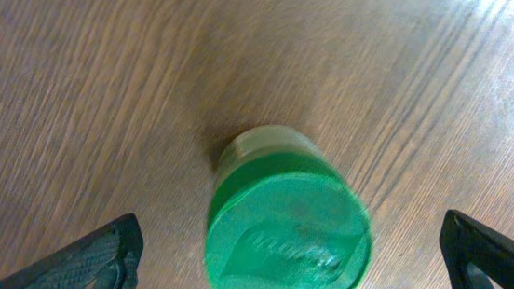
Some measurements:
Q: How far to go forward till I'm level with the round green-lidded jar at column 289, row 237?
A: About 1.1 centimetres along the axis.
